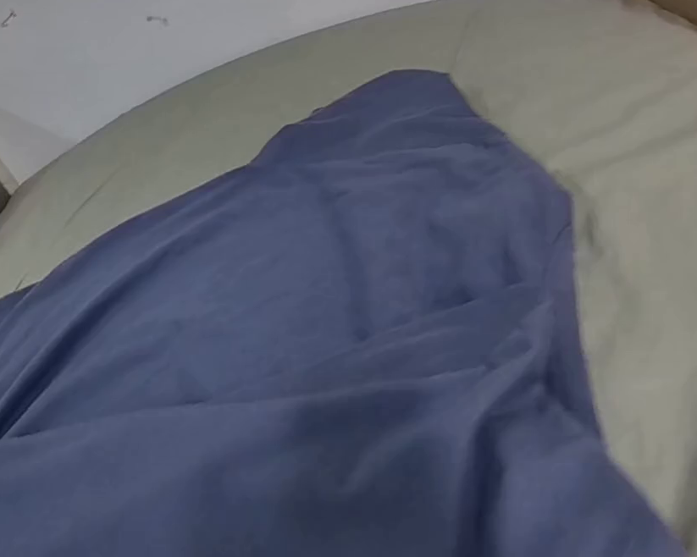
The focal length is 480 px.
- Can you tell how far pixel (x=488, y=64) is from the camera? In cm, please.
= 49.5
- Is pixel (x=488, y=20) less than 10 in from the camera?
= no
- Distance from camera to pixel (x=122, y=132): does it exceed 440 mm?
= yes
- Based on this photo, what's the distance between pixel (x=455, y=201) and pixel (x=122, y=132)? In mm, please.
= 829
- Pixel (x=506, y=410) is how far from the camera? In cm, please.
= 18.4
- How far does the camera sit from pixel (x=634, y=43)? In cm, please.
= 47.6
